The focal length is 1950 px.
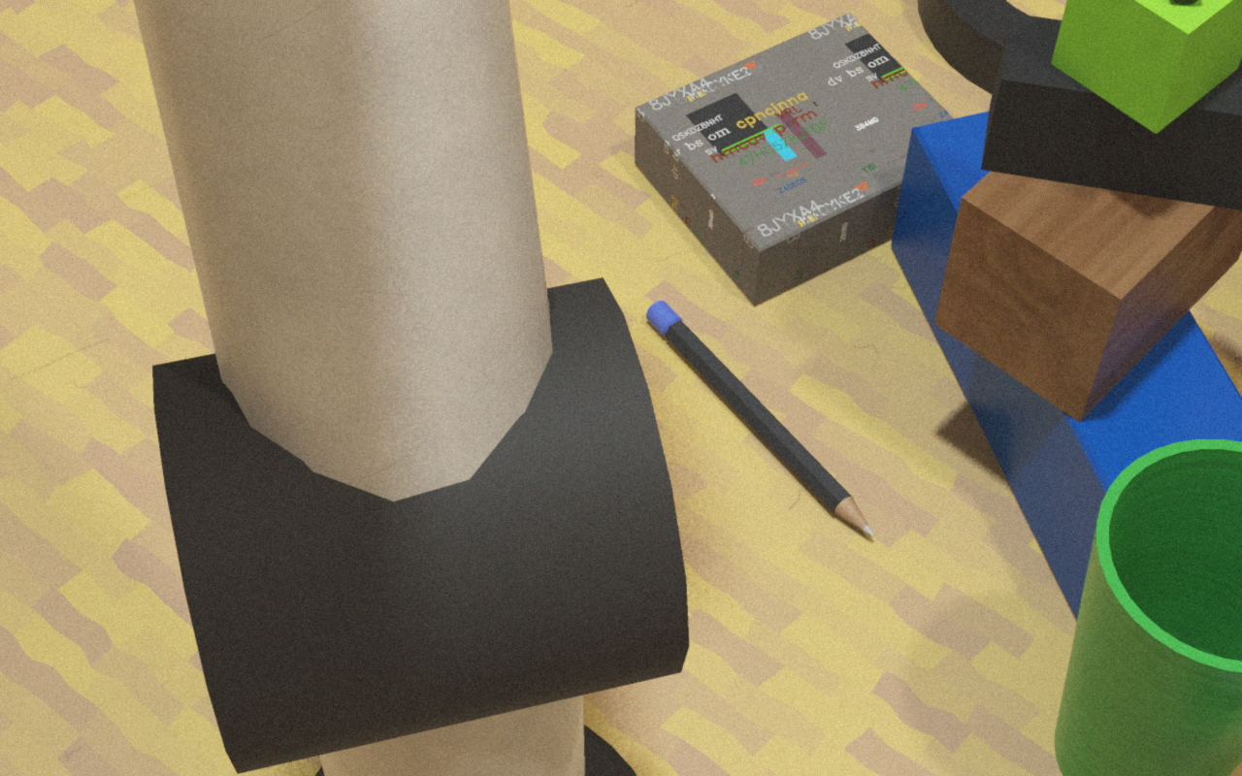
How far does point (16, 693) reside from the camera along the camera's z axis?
0.56 metres

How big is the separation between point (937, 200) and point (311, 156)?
34.6 cm

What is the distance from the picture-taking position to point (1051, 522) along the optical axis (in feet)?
1.89

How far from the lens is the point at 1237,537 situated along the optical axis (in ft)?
1.65

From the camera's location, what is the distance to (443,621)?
327 mm

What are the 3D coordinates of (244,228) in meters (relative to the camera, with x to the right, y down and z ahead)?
(-0.059, -0.025, 0.303)

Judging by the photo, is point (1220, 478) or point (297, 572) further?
point (1220, 478)

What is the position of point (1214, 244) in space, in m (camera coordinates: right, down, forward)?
(0.166, -0.040, 0.545)

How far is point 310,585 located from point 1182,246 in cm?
28.9

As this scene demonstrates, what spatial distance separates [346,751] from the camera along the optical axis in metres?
0.39

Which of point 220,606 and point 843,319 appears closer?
point 220,606

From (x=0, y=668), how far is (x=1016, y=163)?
32.2cm

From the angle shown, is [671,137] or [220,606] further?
[671,137]

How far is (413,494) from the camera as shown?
1.065 ft

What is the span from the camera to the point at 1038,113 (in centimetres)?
50.6

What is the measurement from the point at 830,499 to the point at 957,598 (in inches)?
1.90

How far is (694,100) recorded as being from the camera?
0.66m
